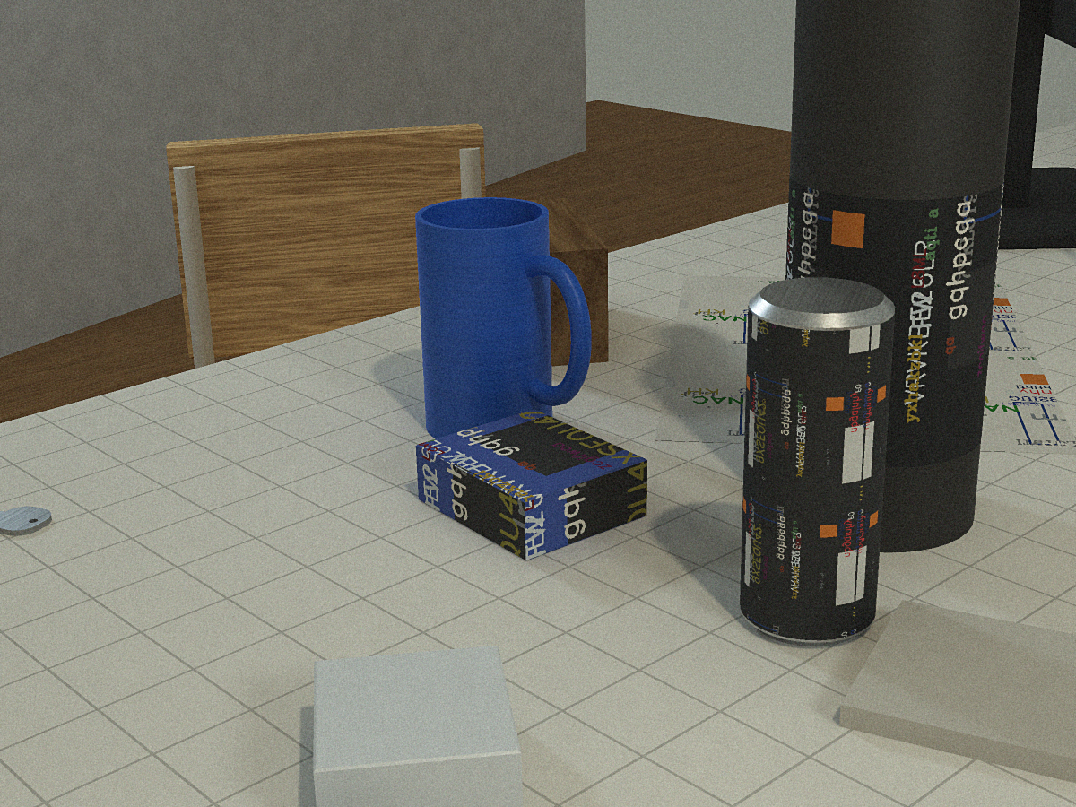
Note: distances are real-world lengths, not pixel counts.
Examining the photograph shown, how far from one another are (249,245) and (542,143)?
3.761m

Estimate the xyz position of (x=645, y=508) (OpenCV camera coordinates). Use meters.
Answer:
(0.049, 0.048, 0.702)

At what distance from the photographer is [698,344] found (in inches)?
36.46

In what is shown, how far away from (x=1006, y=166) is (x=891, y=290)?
596mm

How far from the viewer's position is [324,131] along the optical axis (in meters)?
4.710

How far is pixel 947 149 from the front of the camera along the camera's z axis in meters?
0.604

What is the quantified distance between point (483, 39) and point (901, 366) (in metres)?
4.852

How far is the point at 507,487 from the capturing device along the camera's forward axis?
0.668 m

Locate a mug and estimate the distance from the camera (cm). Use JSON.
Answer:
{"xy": [492, 313], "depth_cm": 75.8}

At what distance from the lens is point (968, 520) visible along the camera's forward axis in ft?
2.235

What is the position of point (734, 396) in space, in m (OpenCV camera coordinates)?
(0.107, -0.004, 0.844)

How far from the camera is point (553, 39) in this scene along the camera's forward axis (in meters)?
5.679

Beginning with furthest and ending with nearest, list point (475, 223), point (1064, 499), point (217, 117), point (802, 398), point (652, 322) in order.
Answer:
1. point (217, 117)
2. point (652, 322)
3. point (475, 223)
4. point (1064, 499)
5. point (802, 398)

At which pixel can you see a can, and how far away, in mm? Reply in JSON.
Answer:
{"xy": [814, 458], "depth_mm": 561}

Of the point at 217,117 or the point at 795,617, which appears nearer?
the point at 795,617

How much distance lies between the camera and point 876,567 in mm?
592

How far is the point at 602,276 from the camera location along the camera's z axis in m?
0.883

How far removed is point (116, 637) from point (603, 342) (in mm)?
374

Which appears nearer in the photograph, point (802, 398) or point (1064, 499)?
point (802, 398)
